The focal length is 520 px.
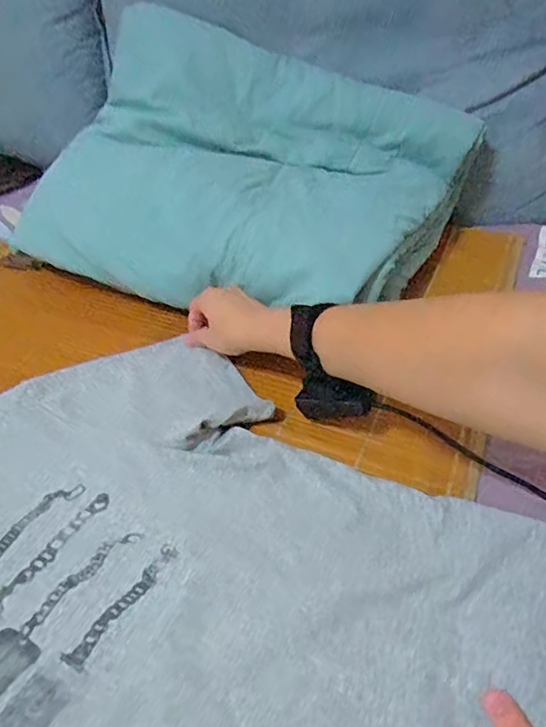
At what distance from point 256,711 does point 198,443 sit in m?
0.212

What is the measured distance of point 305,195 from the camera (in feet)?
2.135

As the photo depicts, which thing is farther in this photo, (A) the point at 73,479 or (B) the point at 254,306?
(B) the point at 254,306

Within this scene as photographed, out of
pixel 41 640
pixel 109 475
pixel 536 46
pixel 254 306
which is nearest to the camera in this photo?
pixel 41 640

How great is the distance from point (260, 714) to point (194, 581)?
96 mm

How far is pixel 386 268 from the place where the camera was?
0.570m

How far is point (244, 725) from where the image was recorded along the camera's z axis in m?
0.319

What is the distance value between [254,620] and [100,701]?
0.105 m

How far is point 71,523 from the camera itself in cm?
42.5

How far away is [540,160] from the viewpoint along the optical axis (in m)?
0.744

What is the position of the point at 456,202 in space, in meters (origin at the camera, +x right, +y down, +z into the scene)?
(0.251, -0.221, 0.695)

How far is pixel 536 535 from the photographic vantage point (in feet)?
1.213

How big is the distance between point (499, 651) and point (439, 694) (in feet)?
0.159

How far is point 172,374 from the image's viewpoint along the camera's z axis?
56.0cm

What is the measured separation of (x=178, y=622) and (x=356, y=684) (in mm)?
125

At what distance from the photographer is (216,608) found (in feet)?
1.215

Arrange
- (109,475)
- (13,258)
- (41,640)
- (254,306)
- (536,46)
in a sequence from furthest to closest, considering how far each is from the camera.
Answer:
(13,258), (536,46), (254,306), (109,475), (41,640)

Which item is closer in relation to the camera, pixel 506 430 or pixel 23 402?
pixel 506 430

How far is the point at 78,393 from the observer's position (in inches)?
21.45

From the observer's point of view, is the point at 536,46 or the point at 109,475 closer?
the point at 109,475

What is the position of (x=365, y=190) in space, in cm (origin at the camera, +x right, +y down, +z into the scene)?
(12.0, -22.6, 66.5)

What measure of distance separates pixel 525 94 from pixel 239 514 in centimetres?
67.6

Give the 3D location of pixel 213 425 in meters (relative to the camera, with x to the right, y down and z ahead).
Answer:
(-0.055, 0.057, 0.481)
